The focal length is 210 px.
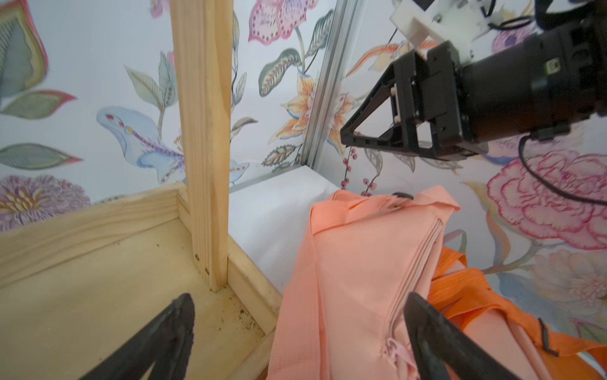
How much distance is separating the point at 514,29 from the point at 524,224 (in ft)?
0.86

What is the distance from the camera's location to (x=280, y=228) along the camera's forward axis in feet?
1.11

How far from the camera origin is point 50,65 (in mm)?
203

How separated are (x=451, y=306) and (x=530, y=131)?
175mm

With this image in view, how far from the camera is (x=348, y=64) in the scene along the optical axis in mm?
448

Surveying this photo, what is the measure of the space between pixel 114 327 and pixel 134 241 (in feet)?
0.31

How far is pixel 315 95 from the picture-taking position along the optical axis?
48.6 centimetres

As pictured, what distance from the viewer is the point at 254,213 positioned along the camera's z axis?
0.35 m

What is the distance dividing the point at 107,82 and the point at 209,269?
225mm

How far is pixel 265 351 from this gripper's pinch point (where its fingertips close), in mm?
100

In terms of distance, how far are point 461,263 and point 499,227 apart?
5.70 inches

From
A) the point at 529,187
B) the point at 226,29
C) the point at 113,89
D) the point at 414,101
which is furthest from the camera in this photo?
the point at 529,187

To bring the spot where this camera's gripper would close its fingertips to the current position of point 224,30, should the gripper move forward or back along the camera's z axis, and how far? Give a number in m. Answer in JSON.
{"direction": "forward", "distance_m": 0.022}

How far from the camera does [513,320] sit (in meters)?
0.21

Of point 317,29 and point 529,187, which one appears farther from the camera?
point 317,29

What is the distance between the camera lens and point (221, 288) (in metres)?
0.24

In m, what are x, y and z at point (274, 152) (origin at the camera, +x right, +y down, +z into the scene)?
(-0.059, -0.070, 0.489)

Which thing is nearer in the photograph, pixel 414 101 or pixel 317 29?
pixel 414 101

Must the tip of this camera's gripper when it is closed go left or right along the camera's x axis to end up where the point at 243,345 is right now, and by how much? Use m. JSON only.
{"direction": "left", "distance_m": 0.053}

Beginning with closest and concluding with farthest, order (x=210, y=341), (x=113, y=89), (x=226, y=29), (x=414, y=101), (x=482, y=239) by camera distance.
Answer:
(x=226, y=29) → (x=414, y=101) → (x=210, y=341) → (x=113, y=89) → (x=482, y=239)

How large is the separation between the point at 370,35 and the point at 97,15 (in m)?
0.40

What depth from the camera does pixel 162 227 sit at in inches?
11.10

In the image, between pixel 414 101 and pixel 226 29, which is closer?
pixel 226 29

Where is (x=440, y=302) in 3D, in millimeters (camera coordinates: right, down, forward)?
(150, 118, 228)

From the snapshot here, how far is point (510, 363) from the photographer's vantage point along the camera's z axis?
0.616ft

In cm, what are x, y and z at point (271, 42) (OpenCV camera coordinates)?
(-4.8, -22.1, 35.3)

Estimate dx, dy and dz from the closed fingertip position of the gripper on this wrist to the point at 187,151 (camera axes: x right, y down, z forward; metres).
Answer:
(-0.093, -0.076, 0.079)
